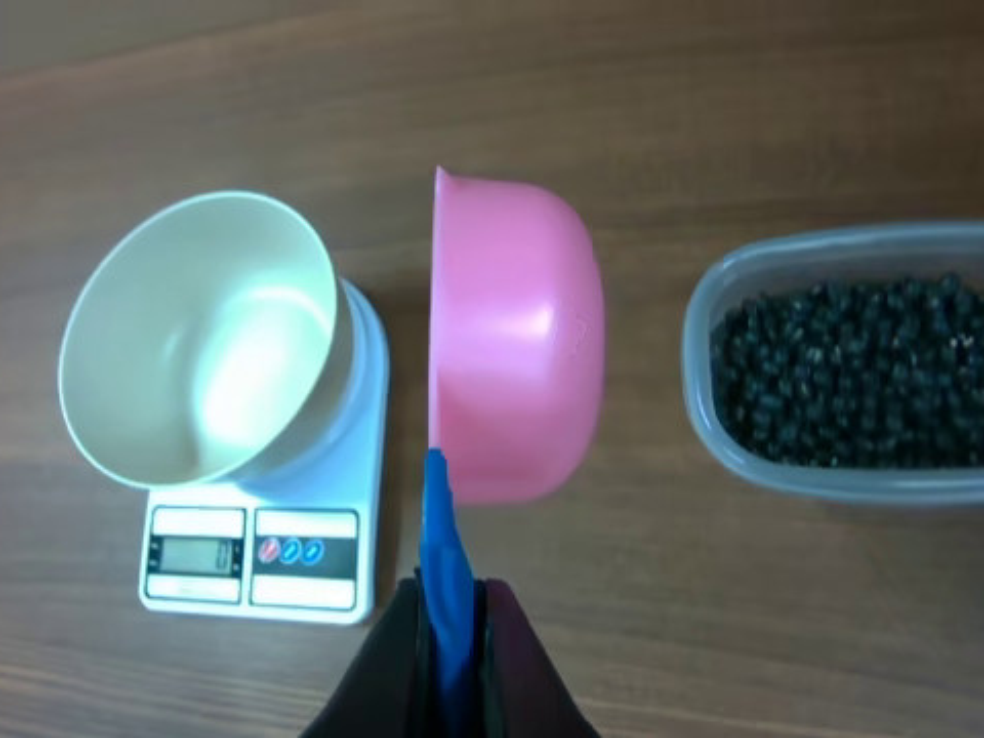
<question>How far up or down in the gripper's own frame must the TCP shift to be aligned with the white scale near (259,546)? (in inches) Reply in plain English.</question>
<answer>The up/down offset of the white scale near (259,546) from the tool axis, in the gripper's frame, is 7.2 in down.</answer>
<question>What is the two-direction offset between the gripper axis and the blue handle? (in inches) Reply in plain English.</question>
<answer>0.0 in left and 0.6 in up in the gripper's own frame.</answer>
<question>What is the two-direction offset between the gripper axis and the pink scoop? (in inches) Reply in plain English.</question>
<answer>0.4 in right and 1.2 in up in the gripper's own frame.</answer>
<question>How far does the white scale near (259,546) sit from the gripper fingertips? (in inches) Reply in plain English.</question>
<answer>approx 12.6 in</answer>
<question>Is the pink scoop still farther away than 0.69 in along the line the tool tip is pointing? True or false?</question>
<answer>true</answer>
